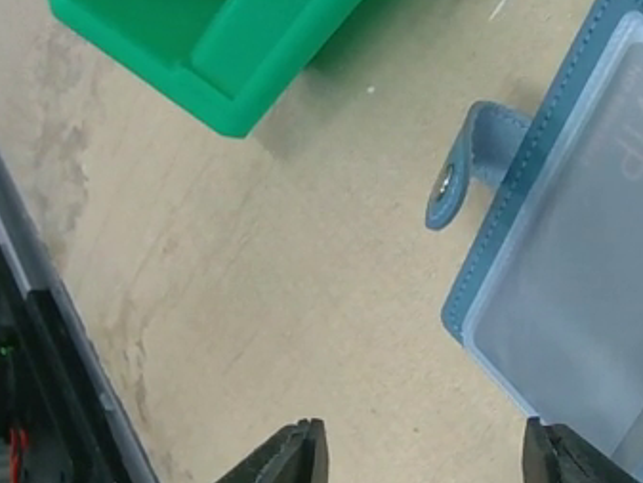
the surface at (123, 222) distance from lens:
41.9 centimeters
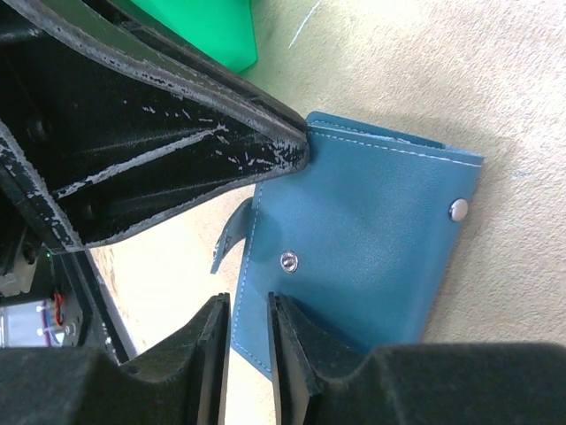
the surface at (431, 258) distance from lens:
11.1 centimeters
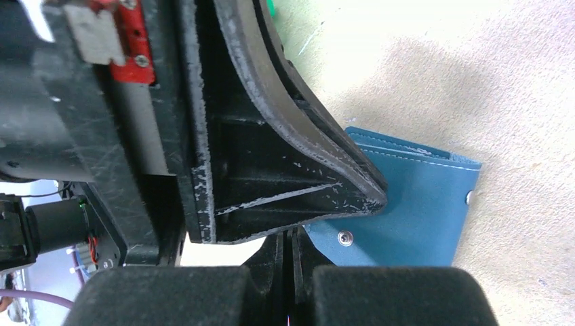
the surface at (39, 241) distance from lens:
34.8 centimeters
